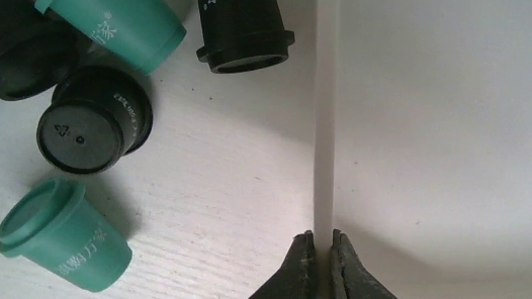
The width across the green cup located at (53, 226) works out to 3.0 centimeters.
